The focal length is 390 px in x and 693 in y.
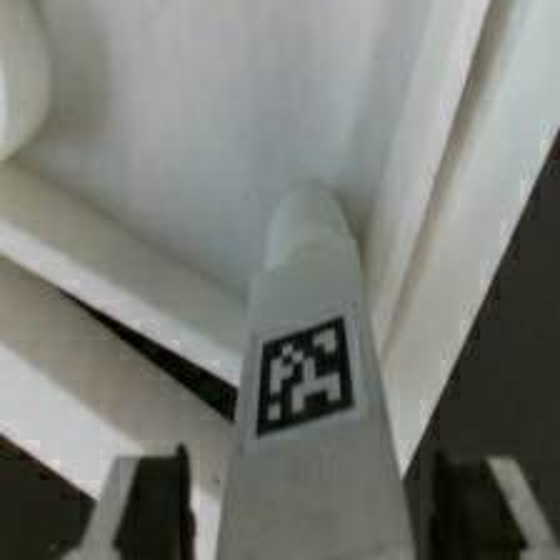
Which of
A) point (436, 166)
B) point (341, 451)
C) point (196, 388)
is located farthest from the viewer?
point (196, 388)

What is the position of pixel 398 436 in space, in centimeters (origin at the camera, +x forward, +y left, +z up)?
(14.2, -4.1, -3.2)

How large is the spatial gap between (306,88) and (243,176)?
0.096 feet

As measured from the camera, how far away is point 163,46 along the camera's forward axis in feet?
0.455

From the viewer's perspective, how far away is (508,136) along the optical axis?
0.120 m

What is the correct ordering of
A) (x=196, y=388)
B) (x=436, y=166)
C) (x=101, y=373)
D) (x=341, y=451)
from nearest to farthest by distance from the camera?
(x=341, y=451)
(x=436, y=166)
(x=101, y=373)
(x=196, y=388)

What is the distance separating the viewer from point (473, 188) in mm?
123

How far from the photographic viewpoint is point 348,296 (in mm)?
98

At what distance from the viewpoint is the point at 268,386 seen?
8.8 centimetres

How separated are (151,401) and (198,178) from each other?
5.0cm

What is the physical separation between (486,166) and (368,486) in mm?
83

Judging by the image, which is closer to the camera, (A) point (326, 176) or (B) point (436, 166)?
(B) point (436, 166)

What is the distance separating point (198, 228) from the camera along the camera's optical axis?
15.2 cm

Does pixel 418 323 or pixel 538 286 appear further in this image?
pixel 538 286

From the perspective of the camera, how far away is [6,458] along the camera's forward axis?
17.7 centimetres

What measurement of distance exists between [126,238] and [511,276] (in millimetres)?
154

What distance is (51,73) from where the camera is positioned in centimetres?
14.0

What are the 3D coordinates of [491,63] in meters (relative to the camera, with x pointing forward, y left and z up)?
(0.121, -0.063, 0.036)

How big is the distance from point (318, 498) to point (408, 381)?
0.079m

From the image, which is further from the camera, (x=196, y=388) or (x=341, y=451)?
(x=196, y=388)

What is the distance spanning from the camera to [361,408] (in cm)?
7.6

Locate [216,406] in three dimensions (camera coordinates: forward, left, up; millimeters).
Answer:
(168, 29, -31)

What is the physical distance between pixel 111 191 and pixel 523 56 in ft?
0.459
